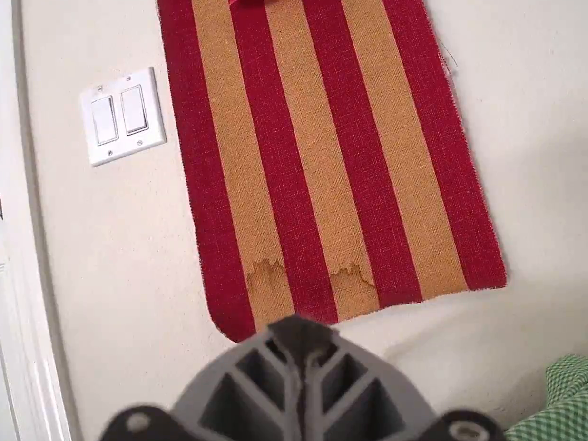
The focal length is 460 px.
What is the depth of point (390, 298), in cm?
51.9
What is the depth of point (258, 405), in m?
0.089
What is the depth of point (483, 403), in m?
0.496
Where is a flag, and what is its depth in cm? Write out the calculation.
Location: (338, 201)
Edges: (176, 121), (436, 42)
Size in the image = √((436 − 176)² + (121 − 42)²) = 272 px
Real size ≈ 34.2 cm
Distance from the camera = focal length × real size ÷ size in the image = 460 × 34.2 ÷ 272 = 57.8 cm
